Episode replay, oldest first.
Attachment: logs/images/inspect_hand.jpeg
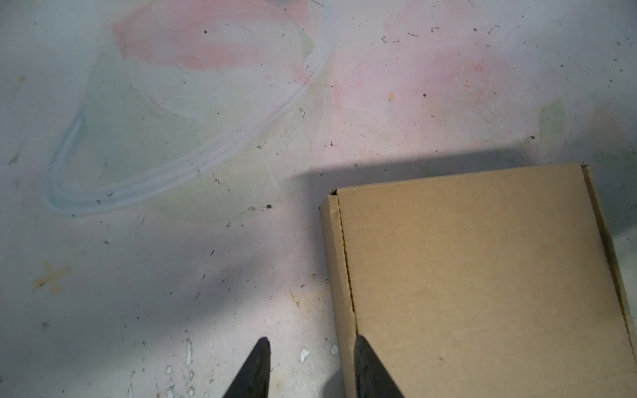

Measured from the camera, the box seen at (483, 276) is 14.9 cm away.
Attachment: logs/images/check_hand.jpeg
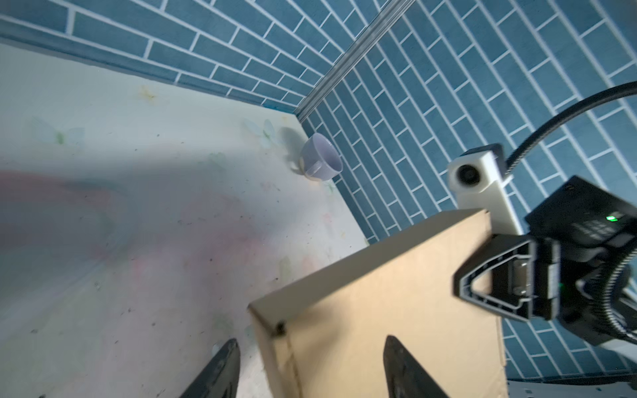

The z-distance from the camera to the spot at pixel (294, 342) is 9.8 cm.
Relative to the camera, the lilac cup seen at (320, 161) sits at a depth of 54.1 cm.
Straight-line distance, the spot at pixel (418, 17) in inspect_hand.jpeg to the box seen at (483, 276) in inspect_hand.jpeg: 23.5 cm.
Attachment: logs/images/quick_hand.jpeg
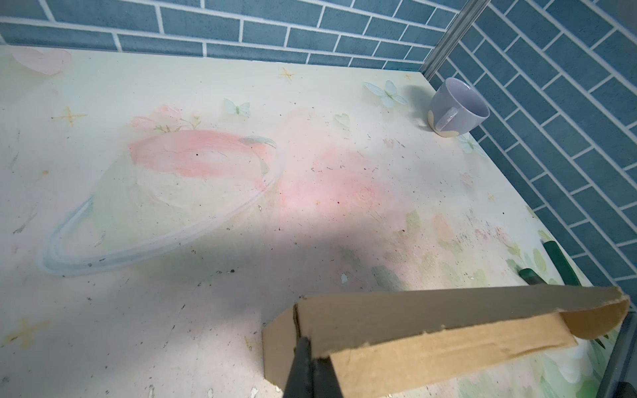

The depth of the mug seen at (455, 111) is 44.9 cm.
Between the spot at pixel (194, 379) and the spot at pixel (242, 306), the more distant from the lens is the spot at pixel (242, 306).
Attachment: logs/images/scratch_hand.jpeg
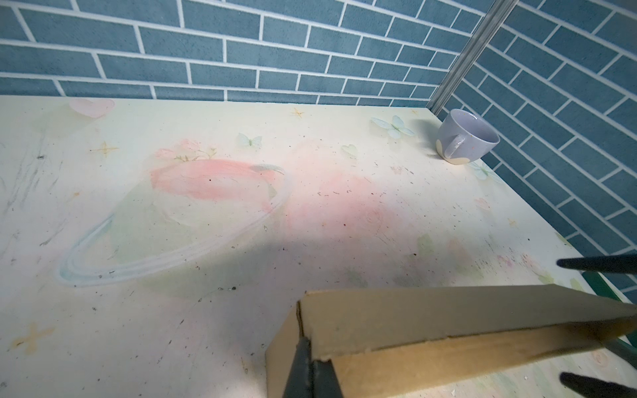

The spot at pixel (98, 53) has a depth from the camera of 34.2 cm.
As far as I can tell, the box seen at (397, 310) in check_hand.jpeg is 13.2 cm from the camera.
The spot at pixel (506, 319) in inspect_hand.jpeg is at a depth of 14.6 cm.
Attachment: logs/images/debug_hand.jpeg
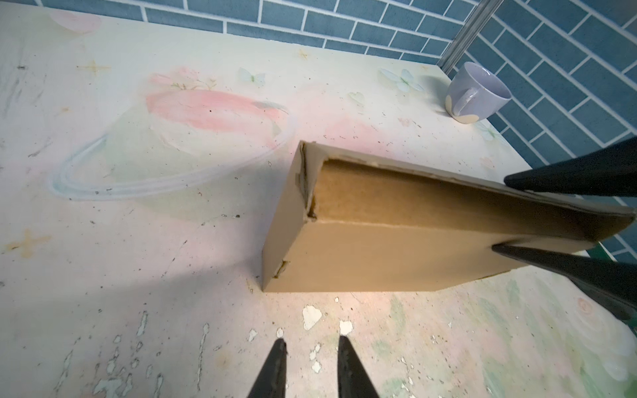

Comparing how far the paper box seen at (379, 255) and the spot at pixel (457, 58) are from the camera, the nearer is the paper box seen at (379, 255).
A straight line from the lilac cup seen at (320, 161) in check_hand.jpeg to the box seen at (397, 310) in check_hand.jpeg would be 44.7 cm long.
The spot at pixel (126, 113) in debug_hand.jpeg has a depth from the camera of 25.8 cm.
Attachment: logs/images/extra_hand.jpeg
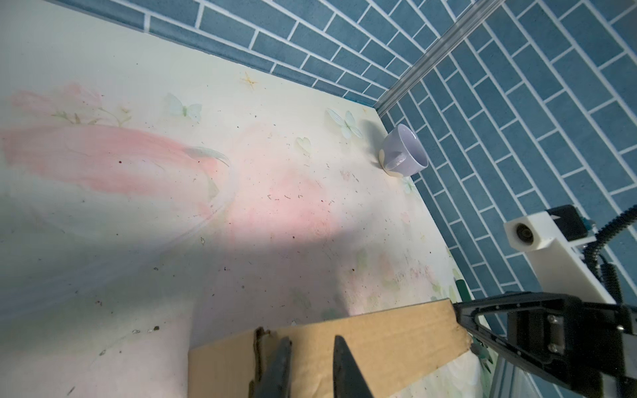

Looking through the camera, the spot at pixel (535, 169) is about 52.7 cm away.
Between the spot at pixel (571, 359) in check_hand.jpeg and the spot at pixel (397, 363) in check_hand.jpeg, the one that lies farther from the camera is the spot at pixel (571, 359) in check_hand.jpeg.
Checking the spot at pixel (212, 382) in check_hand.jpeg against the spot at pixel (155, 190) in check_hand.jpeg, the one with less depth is the spot at pixel (212, 382) in check_hand.jpeg.
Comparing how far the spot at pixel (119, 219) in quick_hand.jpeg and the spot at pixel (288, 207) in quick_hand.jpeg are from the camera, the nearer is the spot at pixel (119, 219) in quick_hand.jpeg.
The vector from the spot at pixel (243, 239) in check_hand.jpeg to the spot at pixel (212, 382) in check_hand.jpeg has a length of 31.2 cm.
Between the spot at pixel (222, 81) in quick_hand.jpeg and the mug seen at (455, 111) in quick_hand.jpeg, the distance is 44.5 cm.
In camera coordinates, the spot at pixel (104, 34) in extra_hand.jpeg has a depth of 26.7 cm.
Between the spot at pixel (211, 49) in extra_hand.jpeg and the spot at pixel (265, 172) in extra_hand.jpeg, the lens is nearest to the spot at pixel (265, 172) in extra_hand.jpeg.
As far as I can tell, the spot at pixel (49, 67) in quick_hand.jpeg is 28.2 cm from the camera.
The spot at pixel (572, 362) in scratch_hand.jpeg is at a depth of 30.8 cm.
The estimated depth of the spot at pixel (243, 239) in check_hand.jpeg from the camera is 37.1 cm.
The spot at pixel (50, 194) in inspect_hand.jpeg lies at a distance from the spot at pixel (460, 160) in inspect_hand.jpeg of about 33.6 cm.
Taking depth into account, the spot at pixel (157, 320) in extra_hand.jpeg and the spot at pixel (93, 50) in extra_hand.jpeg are 28.9 cm apart.
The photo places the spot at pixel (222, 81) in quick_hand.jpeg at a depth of 37.0 cm.
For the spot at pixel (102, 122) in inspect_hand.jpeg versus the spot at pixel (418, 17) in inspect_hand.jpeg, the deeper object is the spot at pixel (418, 17) in inspect_hand.jpeg.
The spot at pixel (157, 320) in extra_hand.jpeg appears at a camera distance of 19.1 cm.
